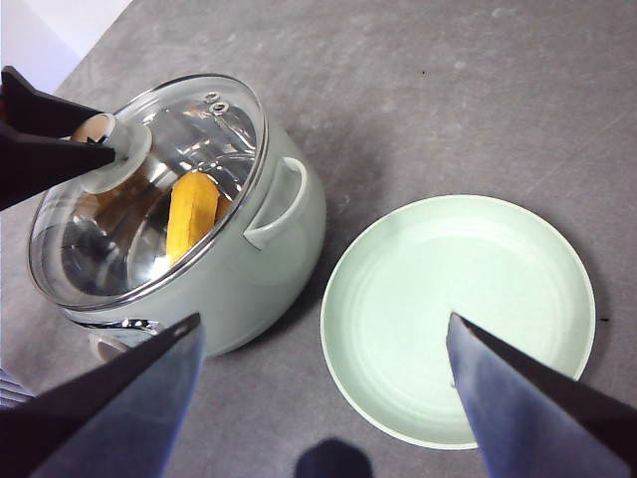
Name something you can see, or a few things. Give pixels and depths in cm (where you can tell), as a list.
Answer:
- yellow-orange corn (192,214): 41.9 cm
- plate (459,314)

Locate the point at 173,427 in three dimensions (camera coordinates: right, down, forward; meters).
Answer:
(-0.033, 0.040, 0.096)

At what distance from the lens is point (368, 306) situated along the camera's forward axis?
0.388 meters

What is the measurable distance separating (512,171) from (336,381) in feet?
0.786

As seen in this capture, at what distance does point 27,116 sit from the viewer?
33.9cm

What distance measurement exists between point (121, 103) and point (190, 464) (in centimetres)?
64.2

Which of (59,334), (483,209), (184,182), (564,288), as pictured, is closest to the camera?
(564,288)

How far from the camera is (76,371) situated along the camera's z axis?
495mm

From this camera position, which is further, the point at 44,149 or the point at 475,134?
the point at 475,134

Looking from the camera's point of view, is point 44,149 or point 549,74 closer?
point 44,149

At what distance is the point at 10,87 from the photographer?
326 mm

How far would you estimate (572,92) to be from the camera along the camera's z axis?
42.0 cm

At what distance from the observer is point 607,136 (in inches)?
15.10

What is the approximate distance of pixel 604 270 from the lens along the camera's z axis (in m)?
0.331

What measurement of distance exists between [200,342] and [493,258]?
0.305 meters

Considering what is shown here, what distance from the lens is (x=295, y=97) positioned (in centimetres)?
59.5

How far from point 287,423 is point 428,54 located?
0.430 m

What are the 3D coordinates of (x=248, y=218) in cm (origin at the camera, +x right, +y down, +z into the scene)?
(-5.6, -1.4, 32.2)
